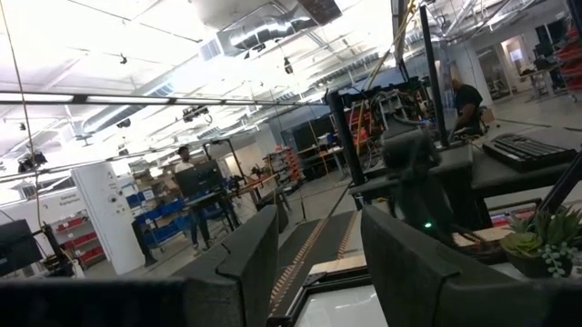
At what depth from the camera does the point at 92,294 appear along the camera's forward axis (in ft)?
0.11

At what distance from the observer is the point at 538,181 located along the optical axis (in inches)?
67.01

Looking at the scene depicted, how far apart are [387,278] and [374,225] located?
0.01 m

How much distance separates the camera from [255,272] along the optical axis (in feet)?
0.23

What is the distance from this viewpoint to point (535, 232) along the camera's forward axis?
0.81m

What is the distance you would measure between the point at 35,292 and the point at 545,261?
979 millimetres

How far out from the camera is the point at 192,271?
6.0cm

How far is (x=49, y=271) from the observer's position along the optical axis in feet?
8.52

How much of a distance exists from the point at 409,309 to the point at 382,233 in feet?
0.07

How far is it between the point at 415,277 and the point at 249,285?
0.123 ft

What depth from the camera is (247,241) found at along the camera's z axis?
7.5 centimetres

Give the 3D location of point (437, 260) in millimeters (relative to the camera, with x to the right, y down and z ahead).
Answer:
(32, 21, 65)

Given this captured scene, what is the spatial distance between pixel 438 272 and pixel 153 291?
53 mm

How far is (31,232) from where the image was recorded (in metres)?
2.57

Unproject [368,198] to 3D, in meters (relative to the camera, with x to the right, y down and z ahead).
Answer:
(0.298, 0.125, 1.170)

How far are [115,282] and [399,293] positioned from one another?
6.6cm

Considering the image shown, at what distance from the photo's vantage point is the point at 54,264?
260.1 centimetres

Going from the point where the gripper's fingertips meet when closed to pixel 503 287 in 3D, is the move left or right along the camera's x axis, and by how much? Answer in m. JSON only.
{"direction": "right", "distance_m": 0.021}

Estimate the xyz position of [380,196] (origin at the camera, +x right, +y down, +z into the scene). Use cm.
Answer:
(33.5, 11.5, 113.7)

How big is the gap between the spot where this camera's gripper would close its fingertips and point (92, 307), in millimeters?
82

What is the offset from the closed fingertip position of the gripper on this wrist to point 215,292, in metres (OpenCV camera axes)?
(-0.022, 0.000, -0.066)
